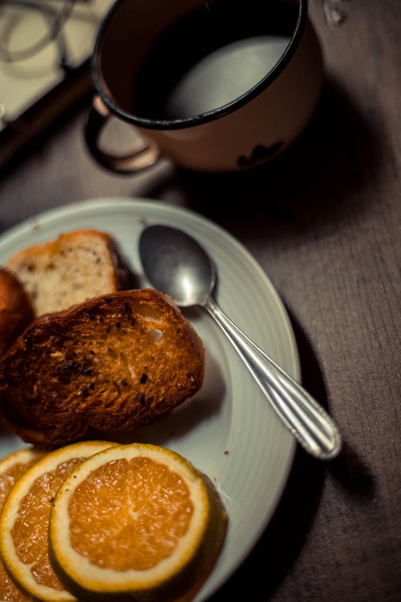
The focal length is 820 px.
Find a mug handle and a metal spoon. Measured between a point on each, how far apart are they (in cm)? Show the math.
Mug handle: at (114, 160), depth ≈ 42.0 cm
Metal spoon: at (197, 288), depth ≈ 38.3 cm
Offset across the image ≈ 7.8 cm
Depth offset = 42.0 − 38.3 = 3.7 cm
Distance = √(offset across the image² + depth offset²) = √(7.8² + 3.7²) = 8.6 cm
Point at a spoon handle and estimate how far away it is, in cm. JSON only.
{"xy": [284, 394], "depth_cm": 34.1}
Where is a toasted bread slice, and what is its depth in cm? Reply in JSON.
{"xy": [68, 270], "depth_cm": 41.4}
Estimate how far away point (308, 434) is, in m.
0.325
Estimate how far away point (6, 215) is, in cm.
47.1
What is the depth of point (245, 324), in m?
0.372
